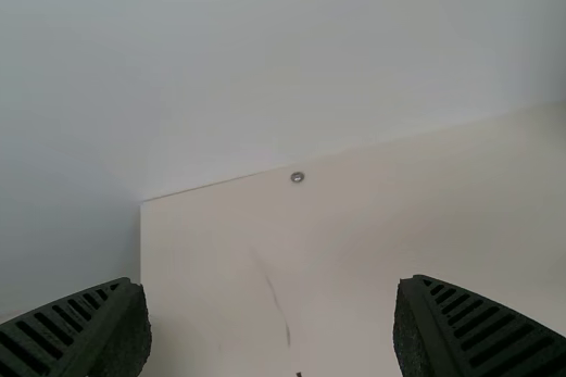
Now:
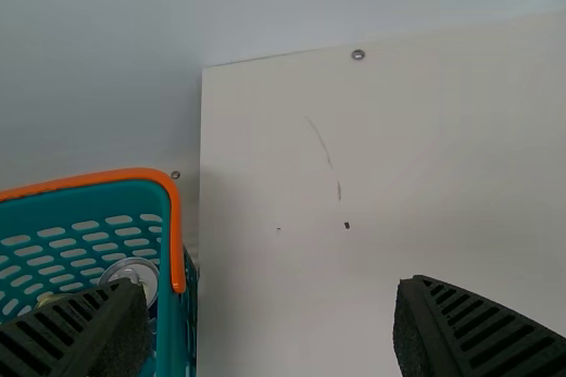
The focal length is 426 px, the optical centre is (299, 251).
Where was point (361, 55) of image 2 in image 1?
[300, 178]
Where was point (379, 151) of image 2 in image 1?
[326, 284]
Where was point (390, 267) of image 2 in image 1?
out of view
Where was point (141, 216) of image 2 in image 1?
out of view
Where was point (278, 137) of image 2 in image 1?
[221, 276]
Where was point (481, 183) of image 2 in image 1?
hidden
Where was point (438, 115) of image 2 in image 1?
[382, 238]
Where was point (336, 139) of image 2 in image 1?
[281, 274]
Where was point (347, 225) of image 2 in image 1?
[299, 375]
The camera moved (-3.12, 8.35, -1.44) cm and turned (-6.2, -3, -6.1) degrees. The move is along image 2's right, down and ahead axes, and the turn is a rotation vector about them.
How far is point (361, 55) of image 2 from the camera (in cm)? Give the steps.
In image 1: (300, 178)
Lens distortion: small
Without the rotation = (300, 178) rotated by (6.2, 3, 6.1) degrees = (333, 131)
Disparity in y = 131 − 55 = 76 px
Pixels from centre = 131 − 251 = -120 px
Depth = (focal length × move down − pixels from centre × move ahead) ÷ disparity = (426 × 8.35 − (-120) × (-1.44)) ÷ 76 = (3557.1 − 172.8) ÷ 76 = 3384.3 ÷ 76 = 44.5 cm
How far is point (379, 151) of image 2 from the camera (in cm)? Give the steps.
In image 1: (326, 284)
Lens distortion: small
Without the rotation = (326, 284) rotated by (6.2, 3, 6.1) degrees = (347, 242)
Disparity in y = 242 − 151 = 91 px
Pixels from centre = 242 − 251 = -9 px
Depth = (focal length × move down − pixels from centre × move ahead) ÷ disparity = (426 × 8.35 − (-9) × (-1.44)) ÷ 91 = (3557.1 − 12.96) ÷ 91 = 3544.14 ÷ 91 = 38.9 cm
